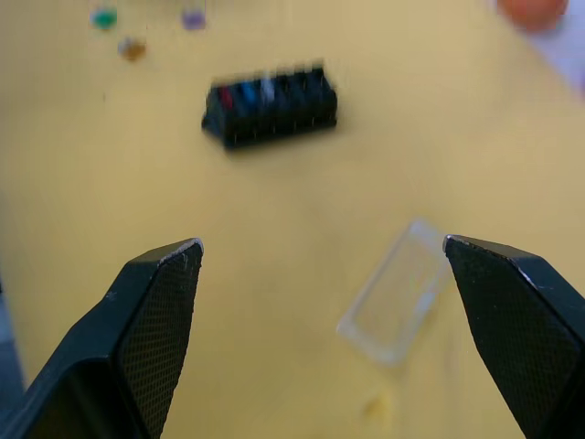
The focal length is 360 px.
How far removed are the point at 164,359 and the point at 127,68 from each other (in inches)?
10.71

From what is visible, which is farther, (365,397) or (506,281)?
(365,397)

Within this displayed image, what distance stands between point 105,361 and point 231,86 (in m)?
0.23

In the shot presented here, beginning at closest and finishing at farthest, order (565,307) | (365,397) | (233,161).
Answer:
(565,307), (365,397), (233,161)

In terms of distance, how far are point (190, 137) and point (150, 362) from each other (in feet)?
0.71

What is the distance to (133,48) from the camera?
0.29 meters

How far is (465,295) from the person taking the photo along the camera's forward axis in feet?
0.31

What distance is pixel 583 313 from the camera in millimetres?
62

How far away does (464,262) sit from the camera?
0.309 ft

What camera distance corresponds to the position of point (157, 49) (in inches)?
11.52

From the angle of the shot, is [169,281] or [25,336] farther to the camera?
[25,336]

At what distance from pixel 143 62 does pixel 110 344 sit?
0.28 meters

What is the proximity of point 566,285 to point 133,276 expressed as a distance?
0.274ft

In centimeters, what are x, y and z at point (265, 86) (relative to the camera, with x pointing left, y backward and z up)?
(1.9, -25.4, 9.2)

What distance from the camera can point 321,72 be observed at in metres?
0.27

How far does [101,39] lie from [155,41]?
0.04 metres

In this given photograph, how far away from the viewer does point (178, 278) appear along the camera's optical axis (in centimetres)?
8.3

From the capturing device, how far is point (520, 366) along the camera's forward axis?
7.0 centimetres

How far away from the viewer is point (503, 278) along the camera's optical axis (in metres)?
0.08

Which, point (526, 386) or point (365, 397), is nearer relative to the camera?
point (526, 386)

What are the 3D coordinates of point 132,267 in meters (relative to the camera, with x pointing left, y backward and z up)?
(0.032, -0.073, -0.010)

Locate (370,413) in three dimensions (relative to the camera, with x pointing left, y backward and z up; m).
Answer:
(-0.042, -0.187, -0.104)

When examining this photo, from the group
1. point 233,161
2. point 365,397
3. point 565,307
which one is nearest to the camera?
point 565,307
